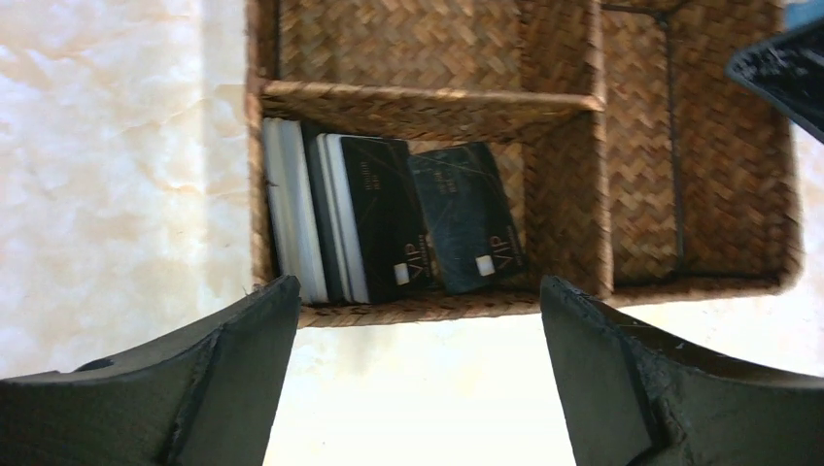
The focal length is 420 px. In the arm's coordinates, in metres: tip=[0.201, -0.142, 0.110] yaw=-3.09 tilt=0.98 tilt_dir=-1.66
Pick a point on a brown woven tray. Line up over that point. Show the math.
Brown woven tray: pixel (644, 150)
Where the gripper would land: (389, 283)
Offset right in the image ≈ 0.177 m
Offset up in the image ≈ 0.089 m
Image right, in the arm's axes = (cos(yaw), sin(yaw)) = (cos(-3.09), sin(-3.09)) = (-0.999, -0.052)
Image up, in the arm's axes = (-sin(yaw), cos(yaw)) = (0.052, -0.999)
Move = offset right · image right + offset up · image up = 0.177 · (-0.999, -0.052) + 0.089 · (0.052, -0.999) = (-0.172, -0.098) m
Goal = tip + move = (0.201, -0.142) + (-0.172, -0.098) = (0.029, -0.240) m
Distance to move = √((-0.172)² + (-0.098)²) = 0.198 m
Lined up before the move (within 0.02 m)? 0.198 ≥ 0.02, so no
